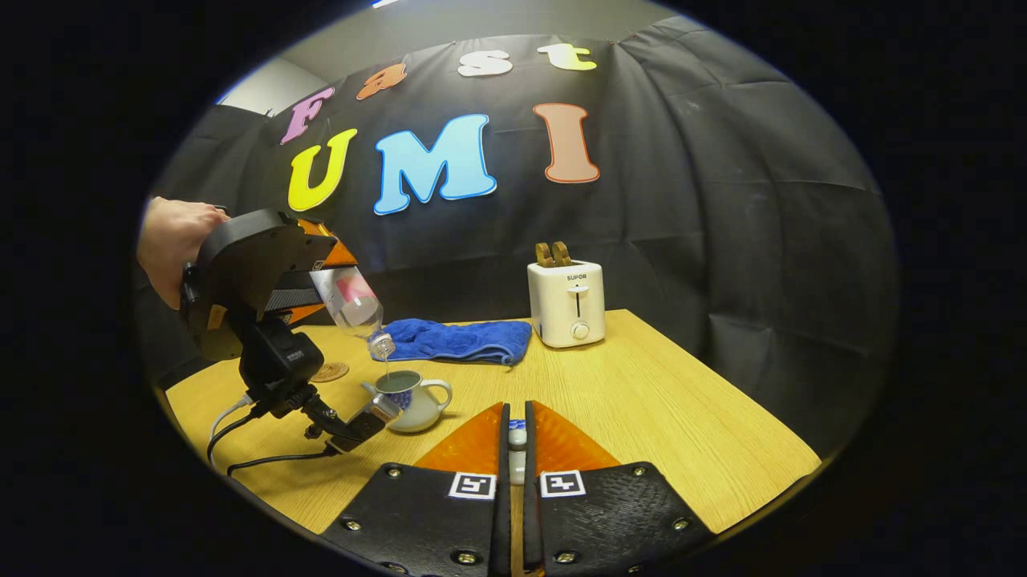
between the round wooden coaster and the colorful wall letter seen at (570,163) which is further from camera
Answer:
I'd go with the colorful wall letter.
